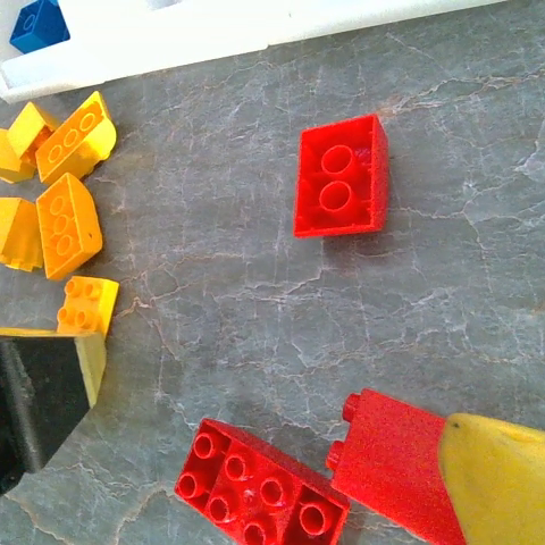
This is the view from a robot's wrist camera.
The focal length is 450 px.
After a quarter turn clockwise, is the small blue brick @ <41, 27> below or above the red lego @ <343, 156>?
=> Above.
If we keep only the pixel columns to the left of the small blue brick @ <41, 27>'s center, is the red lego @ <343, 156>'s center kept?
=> No.
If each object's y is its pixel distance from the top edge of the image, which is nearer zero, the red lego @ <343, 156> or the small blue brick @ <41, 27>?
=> The small blue brick.
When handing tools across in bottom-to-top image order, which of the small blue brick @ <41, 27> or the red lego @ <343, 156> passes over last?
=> The small blue brick.
